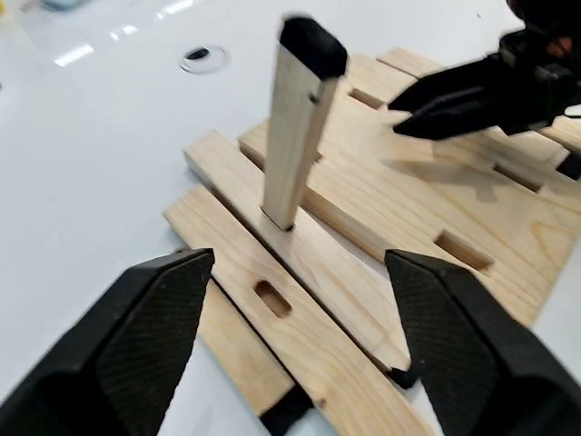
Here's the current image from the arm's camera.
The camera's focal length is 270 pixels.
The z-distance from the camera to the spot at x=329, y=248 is eighteen centimetres.
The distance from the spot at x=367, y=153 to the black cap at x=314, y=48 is fourteen centimetres.
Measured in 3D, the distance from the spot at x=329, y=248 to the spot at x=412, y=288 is ten centimetres.
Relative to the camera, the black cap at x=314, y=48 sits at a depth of eight centimetres.
